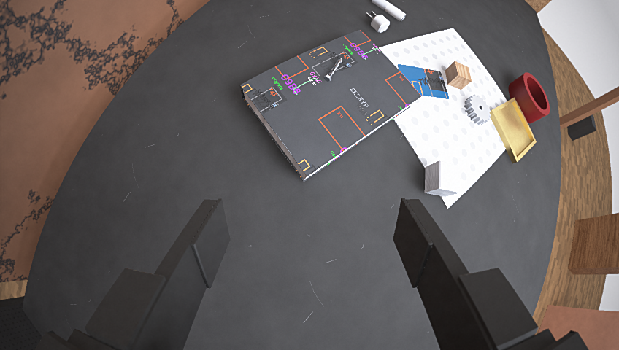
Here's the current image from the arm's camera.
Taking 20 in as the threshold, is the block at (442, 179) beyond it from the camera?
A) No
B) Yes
A)
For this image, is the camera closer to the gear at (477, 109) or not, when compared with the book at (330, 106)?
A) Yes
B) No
B)
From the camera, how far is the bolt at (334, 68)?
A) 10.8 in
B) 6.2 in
A)
